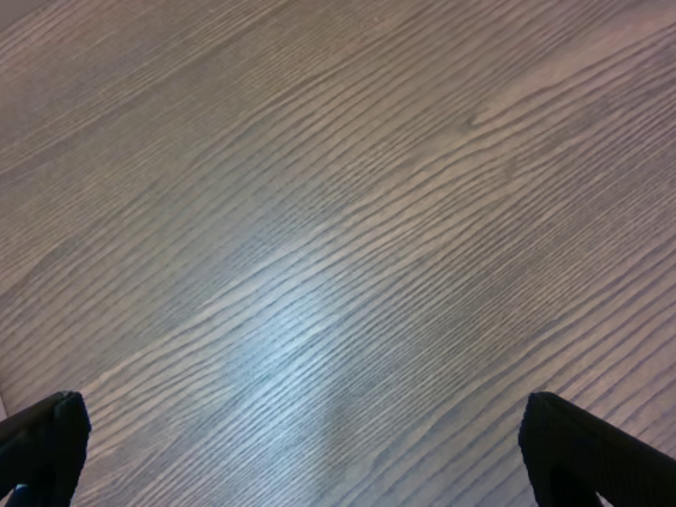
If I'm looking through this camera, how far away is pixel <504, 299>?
Looking through the camera, pixel <504, 299> is about 35.3 centimeters away.
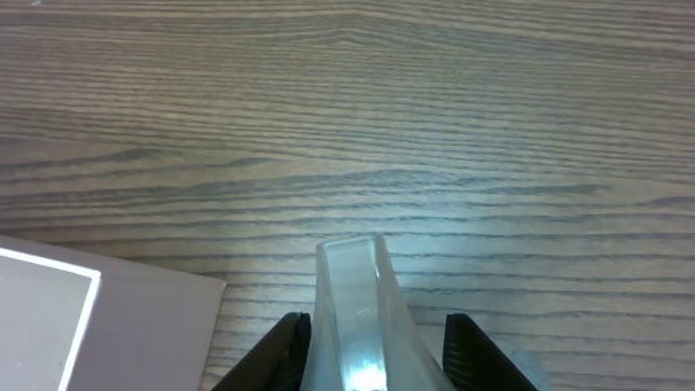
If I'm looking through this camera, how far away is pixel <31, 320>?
Looking through the camera, pixel <31, 320> is about 26.2 centimeters away.
